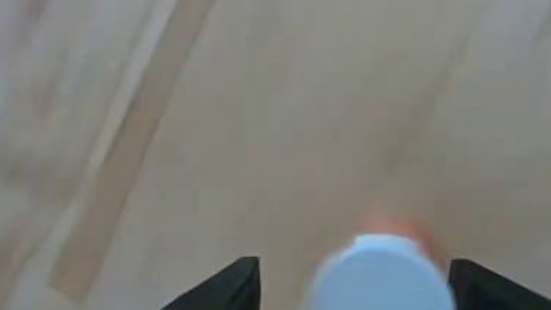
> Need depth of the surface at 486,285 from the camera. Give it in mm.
86 mm
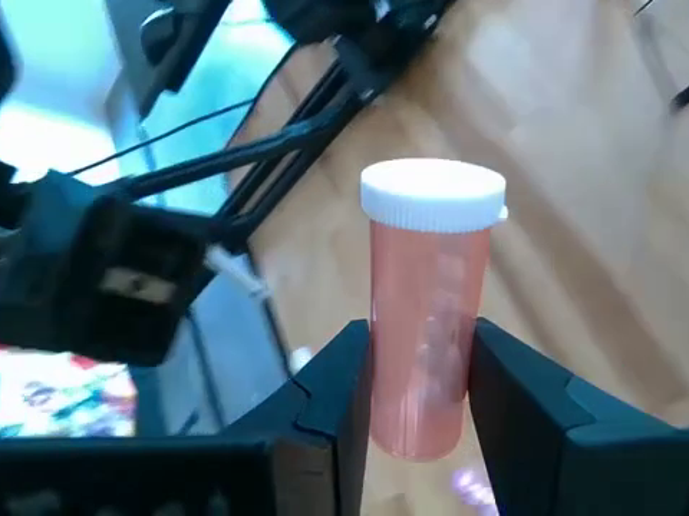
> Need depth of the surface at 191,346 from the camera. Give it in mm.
2383 mm
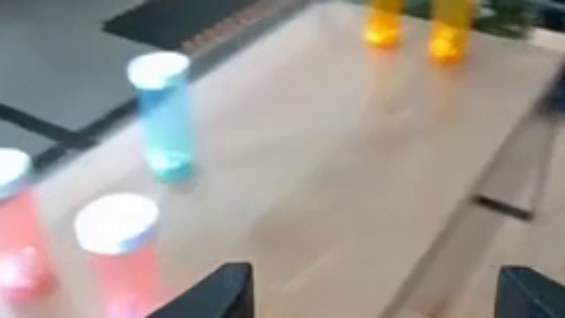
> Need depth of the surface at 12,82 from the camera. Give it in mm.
2594 mm
